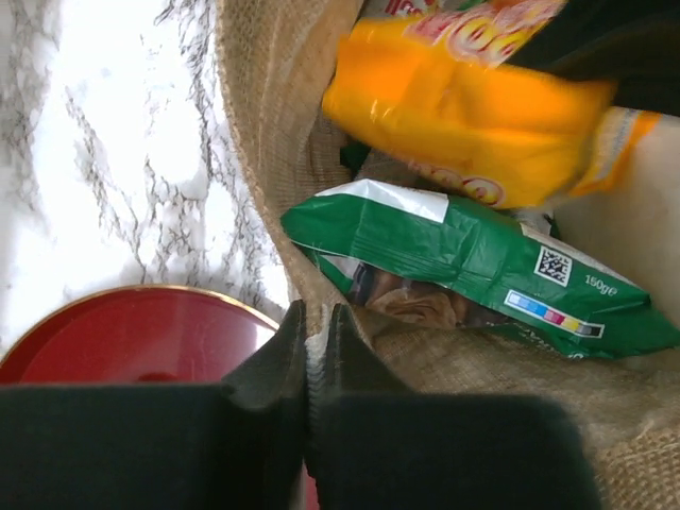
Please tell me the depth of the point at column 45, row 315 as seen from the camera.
34.3 cm

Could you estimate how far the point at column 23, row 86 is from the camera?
32.5 cm

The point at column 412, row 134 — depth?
18.7 cm

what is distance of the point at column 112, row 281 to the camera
34.2 cm

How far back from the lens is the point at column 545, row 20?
16.3 cm

